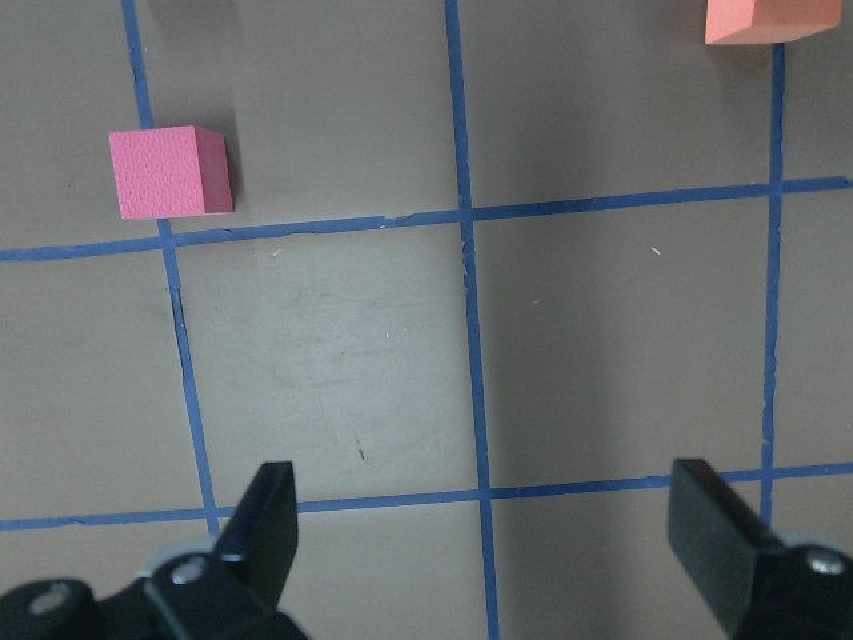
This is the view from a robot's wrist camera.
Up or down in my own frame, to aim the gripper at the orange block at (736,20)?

In the gripper's frame, the vertical direction toward the orange block at (736,20) is up.

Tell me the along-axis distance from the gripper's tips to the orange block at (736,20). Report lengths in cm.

About 30.3 cm, forward only.

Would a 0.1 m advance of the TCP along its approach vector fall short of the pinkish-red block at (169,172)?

yes

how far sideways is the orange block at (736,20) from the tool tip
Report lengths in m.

For the orange block at (736,20): 0.181 m to the right.

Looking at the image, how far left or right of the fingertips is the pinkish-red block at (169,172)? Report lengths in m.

Roughly 0.203 m to the left.

